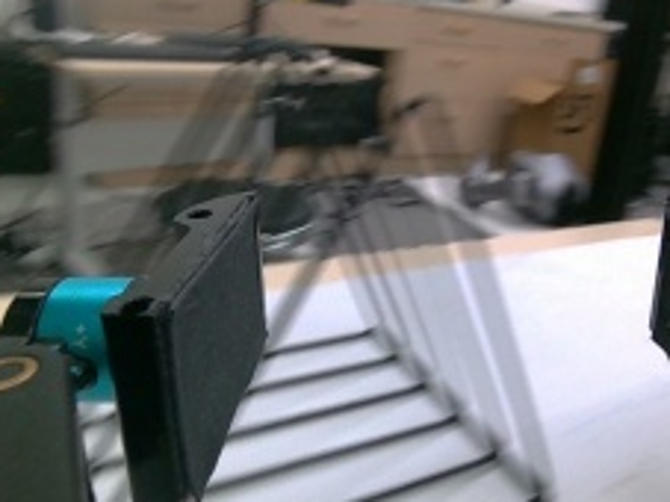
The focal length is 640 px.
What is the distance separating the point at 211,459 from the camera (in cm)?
8.5

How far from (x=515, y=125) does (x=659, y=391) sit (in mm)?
3098

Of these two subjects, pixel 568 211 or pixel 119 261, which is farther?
pixel 568 211

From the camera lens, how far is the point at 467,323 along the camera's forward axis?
17.31 inches

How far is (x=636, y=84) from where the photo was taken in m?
1.369

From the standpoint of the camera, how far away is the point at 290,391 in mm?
353

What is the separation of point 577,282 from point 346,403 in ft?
0.864

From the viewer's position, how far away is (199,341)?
8.1 cm

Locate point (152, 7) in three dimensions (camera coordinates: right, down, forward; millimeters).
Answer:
(-689, -927, 2450)

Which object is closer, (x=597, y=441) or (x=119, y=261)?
(x=597, y=441)

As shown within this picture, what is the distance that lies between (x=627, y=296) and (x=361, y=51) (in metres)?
2.560

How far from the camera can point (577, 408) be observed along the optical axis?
1.163ft

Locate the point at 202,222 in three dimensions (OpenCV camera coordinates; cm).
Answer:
(-1.9, -0.4, 9.5)

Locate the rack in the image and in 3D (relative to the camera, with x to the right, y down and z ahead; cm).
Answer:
(364,400), at (1.7, 8.0, 35.0)

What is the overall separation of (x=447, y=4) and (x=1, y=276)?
87.04 inches

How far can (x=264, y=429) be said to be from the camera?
323mm

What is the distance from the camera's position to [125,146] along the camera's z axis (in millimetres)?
1899

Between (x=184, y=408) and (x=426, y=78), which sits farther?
(x=426, y=78)
